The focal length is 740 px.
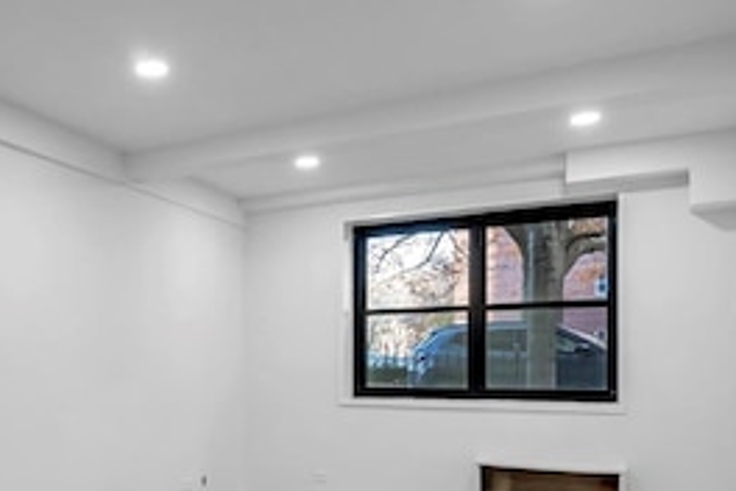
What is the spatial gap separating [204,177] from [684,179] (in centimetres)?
314

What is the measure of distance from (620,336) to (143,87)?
3.57m

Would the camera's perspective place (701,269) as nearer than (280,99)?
No

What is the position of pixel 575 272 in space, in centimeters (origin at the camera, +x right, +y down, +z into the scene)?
(137, 25, 585)

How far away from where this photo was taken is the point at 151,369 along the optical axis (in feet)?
16.3

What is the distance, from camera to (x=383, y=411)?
19.3 feet

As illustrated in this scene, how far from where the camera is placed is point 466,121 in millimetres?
4263

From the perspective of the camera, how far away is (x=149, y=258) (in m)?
5.08

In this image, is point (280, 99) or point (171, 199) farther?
point (171, 199)

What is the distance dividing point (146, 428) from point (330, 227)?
2.30 m

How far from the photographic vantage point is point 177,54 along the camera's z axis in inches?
138

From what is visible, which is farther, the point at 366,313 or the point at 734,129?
the point at 366,313

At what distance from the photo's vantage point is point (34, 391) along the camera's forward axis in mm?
3832

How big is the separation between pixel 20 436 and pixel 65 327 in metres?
0.75

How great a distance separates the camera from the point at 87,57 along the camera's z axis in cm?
341

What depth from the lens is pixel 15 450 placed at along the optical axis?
3.62 metres

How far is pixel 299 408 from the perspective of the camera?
608cm

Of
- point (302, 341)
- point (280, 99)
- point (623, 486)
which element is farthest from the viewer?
point (302, 341)

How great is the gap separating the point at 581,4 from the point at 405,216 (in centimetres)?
281

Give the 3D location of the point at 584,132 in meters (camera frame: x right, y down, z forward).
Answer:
(1.18, -0.61, 5.07)

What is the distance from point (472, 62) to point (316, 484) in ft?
11.5

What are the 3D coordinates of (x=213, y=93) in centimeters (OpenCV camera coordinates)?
(-86, -80, 404)

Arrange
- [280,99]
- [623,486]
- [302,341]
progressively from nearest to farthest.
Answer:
[280,99]
[623,486]
[302,341]
